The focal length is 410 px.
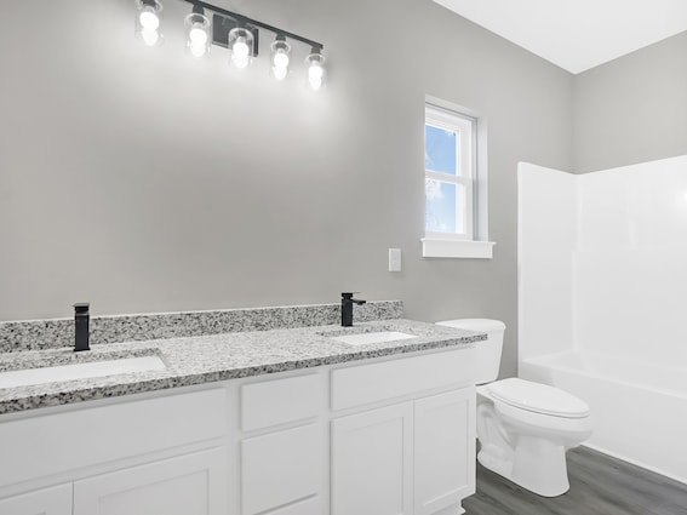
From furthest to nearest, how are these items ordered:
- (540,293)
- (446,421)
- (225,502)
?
(540,293) > (446,421) > (225,502)

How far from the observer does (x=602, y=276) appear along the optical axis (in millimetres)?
2981

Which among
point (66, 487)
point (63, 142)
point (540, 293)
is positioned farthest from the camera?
point (540, 293)

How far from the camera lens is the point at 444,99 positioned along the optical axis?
2.40 meters

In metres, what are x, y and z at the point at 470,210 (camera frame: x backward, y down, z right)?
(-2.64, -0.30, 0.81)

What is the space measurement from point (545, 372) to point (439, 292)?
99 cm

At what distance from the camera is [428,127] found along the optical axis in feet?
8.29

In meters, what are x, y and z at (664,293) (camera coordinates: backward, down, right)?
(-2.68, 0.23, 2.05)

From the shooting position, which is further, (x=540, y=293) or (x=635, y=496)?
(x=540, y=293)

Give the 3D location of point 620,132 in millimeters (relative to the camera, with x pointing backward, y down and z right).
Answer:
(-2949, -882, 1955)

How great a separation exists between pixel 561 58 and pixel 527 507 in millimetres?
2888

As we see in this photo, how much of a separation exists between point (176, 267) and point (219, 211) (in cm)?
28

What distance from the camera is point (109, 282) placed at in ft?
4.64

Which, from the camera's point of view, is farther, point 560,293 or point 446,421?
point 560,293

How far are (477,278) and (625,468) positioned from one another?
4.14ft

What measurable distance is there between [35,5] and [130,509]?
1.57 metres

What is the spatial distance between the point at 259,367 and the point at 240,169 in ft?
2.97

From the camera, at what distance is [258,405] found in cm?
114

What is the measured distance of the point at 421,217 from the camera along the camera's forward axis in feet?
7.40

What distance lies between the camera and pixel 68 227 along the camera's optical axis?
135cm

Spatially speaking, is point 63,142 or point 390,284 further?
point 390,284

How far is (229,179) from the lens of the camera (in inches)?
65.6

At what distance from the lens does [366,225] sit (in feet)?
6.72
